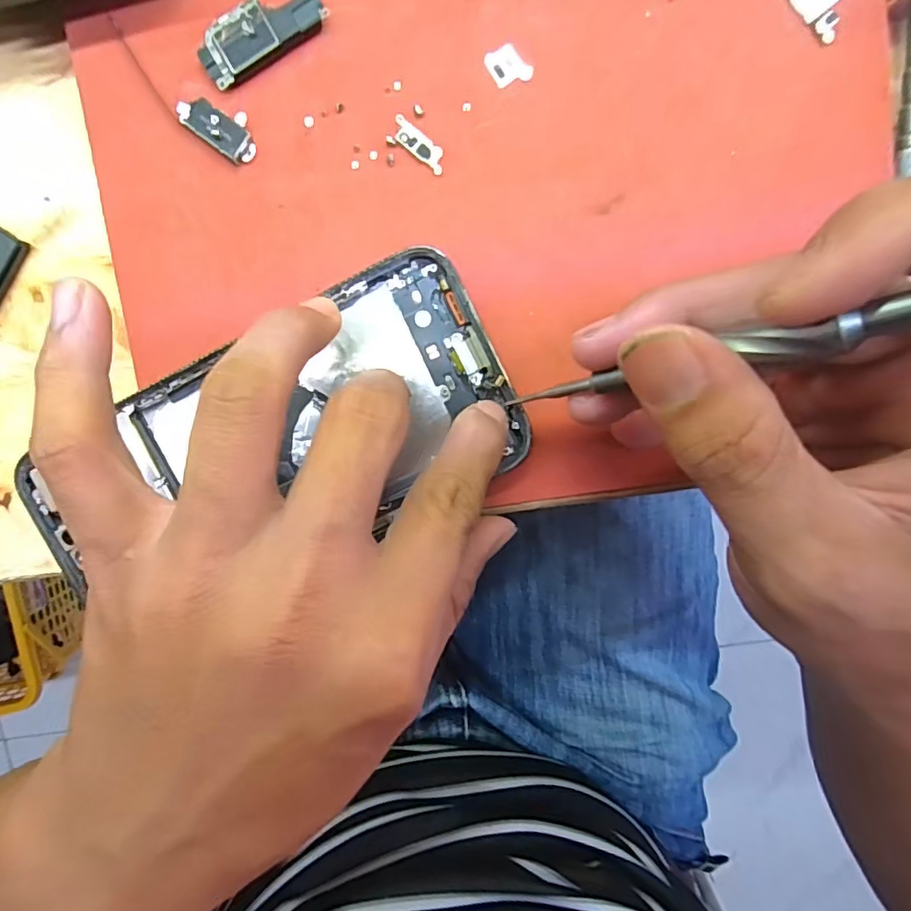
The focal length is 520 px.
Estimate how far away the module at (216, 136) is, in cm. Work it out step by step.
Endpoints: (178, 101), (254, 157)
True size ≈ 3.0 cm
Size in the image = √((254 − 178)² + (157 − 101)²) = 94 px
Distance from the camera = focal length × true size ÷ size in the image = 520 × 3.0 ÷ 94 = 16.6 cm
